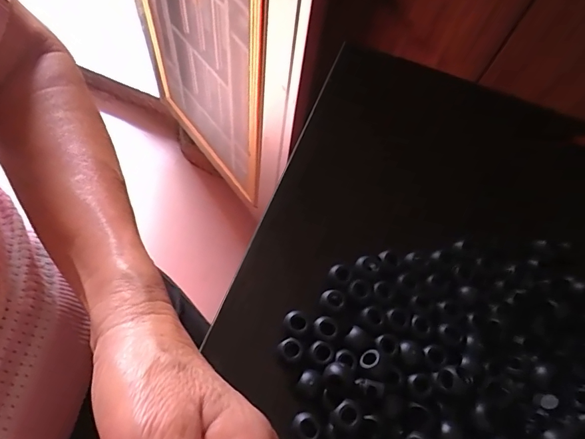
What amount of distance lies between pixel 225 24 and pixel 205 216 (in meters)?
0.679

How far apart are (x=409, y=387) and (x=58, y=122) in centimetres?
25.2

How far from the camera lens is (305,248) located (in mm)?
697

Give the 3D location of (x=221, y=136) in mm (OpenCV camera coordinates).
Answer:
(-153, -179, 870)

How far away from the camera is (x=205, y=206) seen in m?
1.187

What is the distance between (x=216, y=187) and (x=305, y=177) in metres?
0.590

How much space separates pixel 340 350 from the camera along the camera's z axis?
0.219 meters

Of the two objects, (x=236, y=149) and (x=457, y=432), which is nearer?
(x=457, y=432)

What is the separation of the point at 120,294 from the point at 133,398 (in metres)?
0.058

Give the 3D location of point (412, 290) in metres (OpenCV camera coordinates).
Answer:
(0.069, 0.041, 0.238)

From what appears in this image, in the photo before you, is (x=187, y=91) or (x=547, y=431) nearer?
(x=547, y=431)

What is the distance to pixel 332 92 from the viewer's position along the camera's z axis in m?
0.432

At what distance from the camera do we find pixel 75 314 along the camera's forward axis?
30.8 centimetres

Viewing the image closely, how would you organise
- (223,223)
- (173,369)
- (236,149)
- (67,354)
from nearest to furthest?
(173,369) < (67,354) < (236,149) < (223,223)

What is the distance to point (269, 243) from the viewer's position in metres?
0.713

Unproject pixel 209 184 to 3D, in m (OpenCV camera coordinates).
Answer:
(-0.236, -0.099, 1.151)

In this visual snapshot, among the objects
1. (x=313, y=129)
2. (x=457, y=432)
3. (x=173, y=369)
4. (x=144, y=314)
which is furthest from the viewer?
(x=313, y=129)

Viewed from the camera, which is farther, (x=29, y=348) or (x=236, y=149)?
(x=236, y=149)

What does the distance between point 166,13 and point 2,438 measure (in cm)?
74.1

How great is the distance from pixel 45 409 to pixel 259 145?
1.708ft

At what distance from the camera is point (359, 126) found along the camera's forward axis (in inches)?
18.72

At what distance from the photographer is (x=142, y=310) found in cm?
18.3

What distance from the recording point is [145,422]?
13.6 cm
